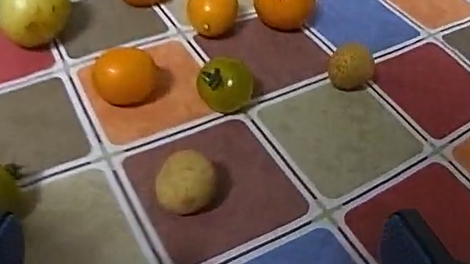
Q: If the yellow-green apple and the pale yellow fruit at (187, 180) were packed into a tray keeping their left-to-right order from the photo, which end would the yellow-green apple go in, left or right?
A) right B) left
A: B
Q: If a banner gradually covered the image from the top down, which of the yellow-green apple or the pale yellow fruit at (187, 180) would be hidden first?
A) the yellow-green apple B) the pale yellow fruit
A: A
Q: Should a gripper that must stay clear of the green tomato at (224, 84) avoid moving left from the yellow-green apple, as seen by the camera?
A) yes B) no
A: B
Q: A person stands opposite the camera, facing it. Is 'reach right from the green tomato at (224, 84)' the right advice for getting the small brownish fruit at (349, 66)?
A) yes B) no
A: B
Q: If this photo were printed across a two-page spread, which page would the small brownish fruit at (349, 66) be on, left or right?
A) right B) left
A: A
